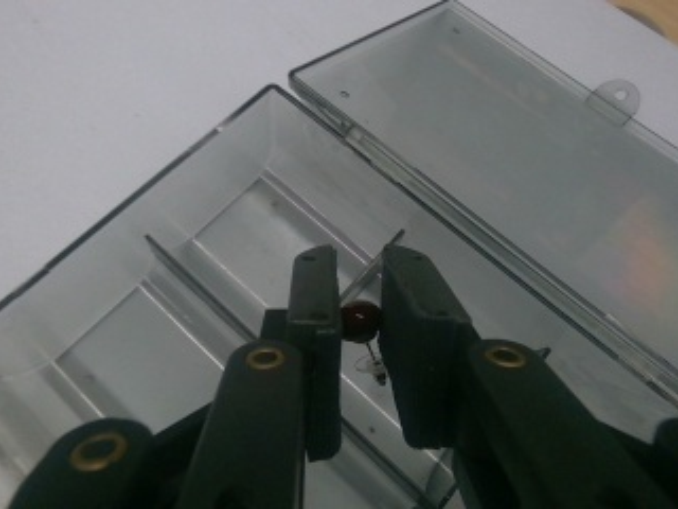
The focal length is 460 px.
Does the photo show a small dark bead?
Yep

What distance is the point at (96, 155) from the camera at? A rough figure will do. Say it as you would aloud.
Eighteen centimetres

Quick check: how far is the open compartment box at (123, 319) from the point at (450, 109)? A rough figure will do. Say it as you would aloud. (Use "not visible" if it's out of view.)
Sixteen centimetres

